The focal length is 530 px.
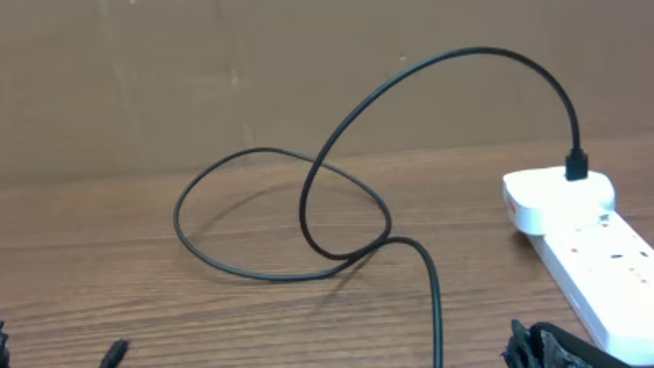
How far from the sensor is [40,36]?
1.998 feet

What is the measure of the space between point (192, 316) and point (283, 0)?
346 mm

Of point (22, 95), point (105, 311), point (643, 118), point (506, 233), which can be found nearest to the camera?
point (105, 311)

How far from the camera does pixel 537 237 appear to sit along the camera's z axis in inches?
16.65

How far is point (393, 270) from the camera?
0.435 m

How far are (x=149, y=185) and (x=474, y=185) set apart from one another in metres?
0.377

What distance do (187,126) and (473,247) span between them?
0.372 metres

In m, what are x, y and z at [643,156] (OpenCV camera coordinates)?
(0.308, -0.029, 0.557)

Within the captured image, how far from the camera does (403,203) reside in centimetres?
52.9

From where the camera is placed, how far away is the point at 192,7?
1.893 ft

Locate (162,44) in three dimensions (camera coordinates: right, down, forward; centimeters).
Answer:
(-19.4, -16.4, 60.0)

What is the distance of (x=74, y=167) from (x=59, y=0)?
22.4 cm

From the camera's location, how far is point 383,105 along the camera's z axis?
0.614 m

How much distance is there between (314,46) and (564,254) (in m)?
0.333

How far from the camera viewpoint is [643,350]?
0.327 m

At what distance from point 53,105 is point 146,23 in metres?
0.181

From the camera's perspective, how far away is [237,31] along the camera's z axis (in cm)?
58.6

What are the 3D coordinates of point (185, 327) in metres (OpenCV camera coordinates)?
(-0.108, 0.109, 0.399)

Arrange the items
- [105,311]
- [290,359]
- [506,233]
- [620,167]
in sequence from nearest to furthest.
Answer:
[290,359] < [105,311] < [506,233] < [620,167]

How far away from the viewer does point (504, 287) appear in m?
0.403

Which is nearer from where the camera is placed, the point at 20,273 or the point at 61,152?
the point at 20,273

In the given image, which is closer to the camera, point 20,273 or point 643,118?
point 20,273
